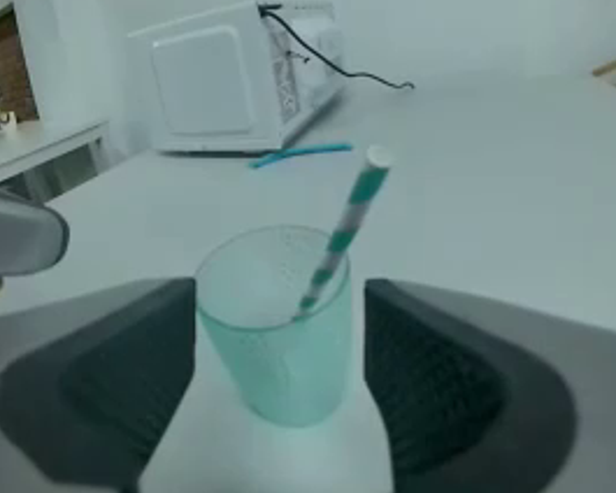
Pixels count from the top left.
The distance separating the point at (x=112, y=59) and the cup at (x=275, y=366) is roughly 61 inches.
From the camera's viewpoint, the closer of the cup at (x=275, y=366) and the point at (x=370, y=370) is the point at (x=370, y=370).
In this image, the depth of the point at (x=145, y=31) is roughly 19 inches.
Relative to the camera, the point at (x=112, y=59) sits at a depth of 47 inches.
